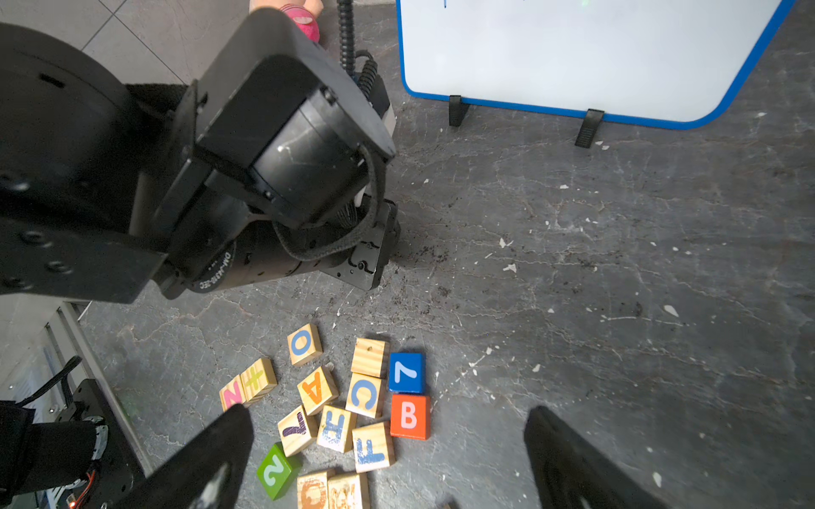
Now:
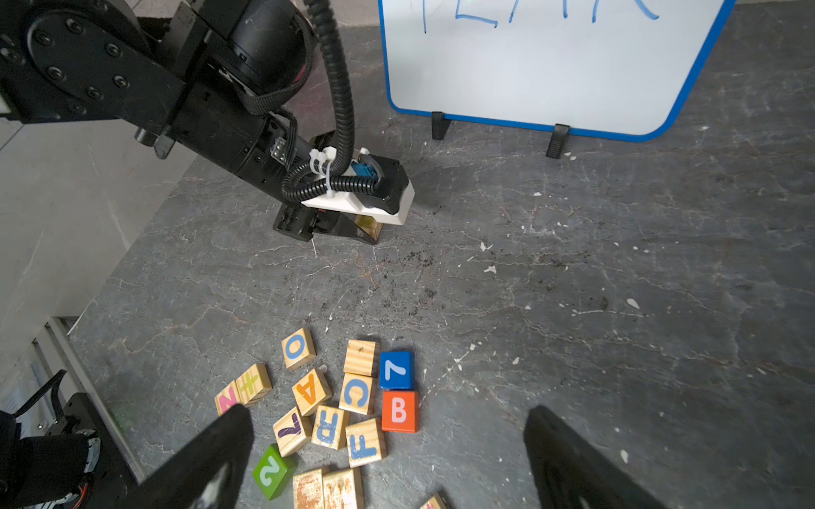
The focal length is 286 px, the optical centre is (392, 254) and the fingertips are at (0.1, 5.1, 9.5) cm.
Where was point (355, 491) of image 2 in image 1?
[361, 497]
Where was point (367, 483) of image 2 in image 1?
[374, 489]
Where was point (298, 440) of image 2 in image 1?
[303, 441]
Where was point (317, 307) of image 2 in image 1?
[324, 302]
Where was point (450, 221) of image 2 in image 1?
[466, 214]
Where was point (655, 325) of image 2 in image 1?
[697, 335]
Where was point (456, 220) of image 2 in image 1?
[473, 214]
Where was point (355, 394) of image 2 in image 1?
[363, 396]
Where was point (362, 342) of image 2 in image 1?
[371, 341]
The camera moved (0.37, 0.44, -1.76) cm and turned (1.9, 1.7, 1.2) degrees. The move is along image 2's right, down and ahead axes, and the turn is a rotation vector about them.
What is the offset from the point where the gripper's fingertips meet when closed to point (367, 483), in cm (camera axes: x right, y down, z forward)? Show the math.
Match in image 1: (374, 489)
Lens distortion: small
Without the rotation = (374, 489) rotated by (-1.9, -1.7, -1.2) degrees = (370, 506)
Parallax in y = 506 - 483 = 23 px
Pixels from centre = 506 - 254 = 252 px
Depth = (focal length * move down - pixels from centre * move ahead) / parallax = (286 * 0.44 - 252 * (-1.76)) / 23 = (125.84 - (-443.52)) / 23 = 569.36 / 23 = 24.8 cm
Right of the camera ~ -2.2 cm
Down from the camera ~ 18.5 cm
From the fingertips = (right, down, depth) - fingertips = (-2.2, 18.5, 24.8) - (0.1, 5.1, 9.5) = (-2.3, 13.4, 15.3) cm
Between the fingers? no
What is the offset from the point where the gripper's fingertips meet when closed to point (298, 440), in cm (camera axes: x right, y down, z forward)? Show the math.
Match in image 1: (303, 441)
Lens distortion: small
Without the rotation = (303, 441) rotated by (-1.9, -1.7, -1.2) degrees = (296, 459)
Parallax in y = 459 - 440 = 19 px
Pixels from centre = 459 - 254 = 205 px
Depth = (focal length * move down - pixels from centre * move ahead) / parallax = (286 * 0.44 - 205 * (-1.76)) / 19 = (125.84 - (-360.8)) / 19 = 486.64 / 19 = 25.6 cm
Right of the camera ~ -8.4 cm
Down from the camera ~ 15.6 cm
From the fingertips = (right, down, depth) - fingertips = (-8.4, 15.6, 25.6) - (0.1, 5.1, 9.5) = (-8.5, 10.5, 16.1) cm
Between the fingers? no
